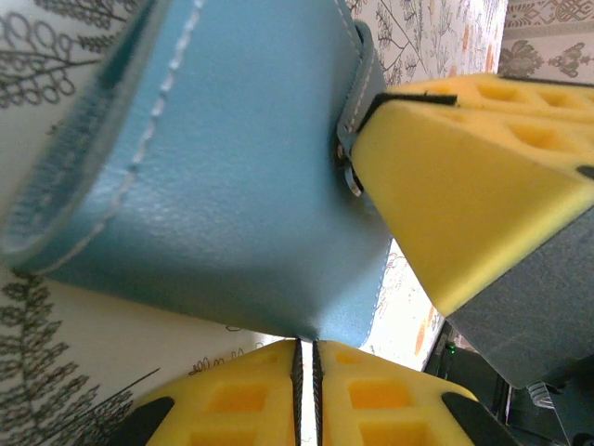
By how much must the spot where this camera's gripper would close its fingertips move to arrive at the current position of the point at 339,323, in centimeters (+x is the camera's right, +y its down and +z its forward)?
(1.0, -0.5, 1.2)

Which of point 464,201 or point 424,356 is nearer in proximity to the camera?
point 464,201

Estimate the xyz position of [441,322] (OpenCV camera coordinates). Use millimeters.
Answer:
(166, 117, 424)

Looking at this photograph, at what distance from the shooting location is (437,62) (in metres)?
0.214

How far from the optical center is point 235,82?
5.6cm

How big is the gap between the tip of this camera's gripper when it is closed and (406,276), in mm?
154

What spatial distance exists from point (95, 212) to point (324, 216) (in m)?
0.052

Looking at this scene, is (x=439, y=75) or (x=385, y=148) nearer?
(x=385, y=148)

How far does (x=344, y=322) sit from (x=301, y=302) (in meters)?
0.029

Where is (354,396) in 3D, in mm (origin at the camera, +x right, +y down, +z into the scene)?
(10, 33, 69)

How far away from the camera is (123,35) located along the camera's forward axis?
5.1 cm

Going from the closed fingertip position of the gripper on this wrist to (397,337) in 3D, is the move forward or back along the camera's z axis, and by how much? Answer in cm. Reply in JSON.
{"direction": "forward", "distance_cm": 14.7}

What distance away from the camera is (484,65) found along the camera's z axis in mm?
394

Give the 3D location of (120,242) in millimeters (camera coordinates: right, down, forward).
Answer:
(-24, 3, 48)

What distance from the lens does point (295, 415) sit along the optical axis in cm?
6.2

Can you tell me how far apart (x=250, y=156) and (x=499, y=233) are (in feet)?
0.143

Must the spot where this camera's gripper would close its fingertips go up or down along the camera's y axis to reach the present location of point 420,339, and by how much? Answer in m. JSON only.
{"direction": "down", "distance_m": 0.069}

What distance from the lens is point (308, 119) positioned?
0.073 meters

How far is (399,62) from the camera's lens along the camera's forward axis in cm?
15.6

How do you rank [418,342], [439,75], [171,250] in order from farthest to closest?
[418,342], [439,75], [171,250]

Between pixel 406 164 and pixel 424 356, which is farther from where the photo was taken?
pixel 424 356

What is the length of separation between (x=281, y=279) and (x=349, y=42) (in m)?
0.055

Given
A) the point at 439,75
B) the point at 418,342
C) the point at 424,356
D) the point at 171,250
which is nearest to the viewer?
the point at 171,250

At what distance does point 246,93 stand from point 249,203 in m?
0.018

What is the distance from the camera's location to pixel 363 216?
4.10 inches

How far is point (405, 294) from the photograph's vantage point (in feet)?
0.783

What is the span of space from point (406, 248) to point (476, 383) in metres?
0.397
